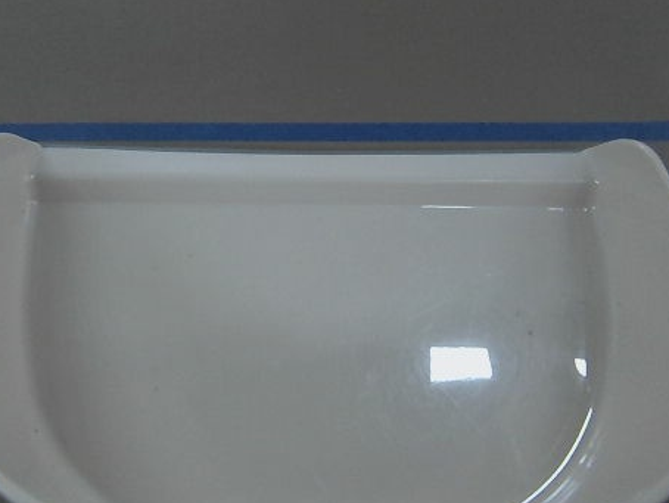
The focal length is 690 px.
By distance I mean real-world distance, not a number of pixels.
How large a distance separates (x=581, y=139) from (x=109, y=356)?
0.671 feet

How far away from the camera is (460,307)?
0.801 feet

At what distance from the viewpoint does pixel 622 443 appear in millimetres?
216

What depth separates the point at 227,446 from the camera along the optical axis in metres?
0.217

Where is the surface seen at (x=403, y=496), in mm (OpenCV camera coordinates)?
(21, 76, 212)

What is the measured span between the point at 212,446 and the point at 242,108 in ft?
0.479

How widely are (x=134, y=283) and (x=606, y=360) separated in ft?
0.545

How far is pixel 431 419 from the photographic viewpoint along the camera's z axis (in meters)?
0.224

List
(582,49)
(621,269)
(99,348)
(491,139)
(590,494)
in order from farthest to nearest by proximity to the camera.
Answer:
1. (582,49)
2. (491,139)
3. (621,269)
4. (99,348)
5. (590,494)

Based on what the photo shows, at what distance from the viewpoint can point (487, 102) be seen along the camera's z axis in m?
0.298

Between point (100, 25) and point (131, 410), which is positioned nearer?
point (131, 410)

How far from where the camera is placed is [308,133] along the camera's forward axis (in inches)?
11.32

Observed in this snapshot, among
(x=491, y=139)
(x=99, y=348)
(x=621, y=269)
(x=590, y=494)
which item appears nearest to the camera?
(x=590, y=494)

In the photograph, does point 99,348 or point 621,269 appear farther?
point 621,269

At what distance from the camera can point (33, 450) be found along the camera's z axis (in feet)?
0.672

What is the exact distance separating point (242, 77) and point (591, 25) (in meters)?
0.162

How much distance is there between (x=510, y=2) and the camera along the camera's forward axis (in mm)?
331

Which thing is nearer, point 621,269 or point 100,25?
point 621,269

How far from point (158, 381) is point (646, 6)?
27.8 centimetres

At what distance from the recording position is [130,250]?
25.1cm

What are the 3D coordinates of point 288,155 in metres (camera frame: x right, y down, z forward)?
(-0.018, -0.038, 0.272)

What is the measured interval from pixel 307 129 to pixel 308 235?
0.056 meters

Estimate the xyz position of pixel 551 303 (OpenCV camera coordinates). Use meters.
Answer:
(0.077, 0.018, 0.248)
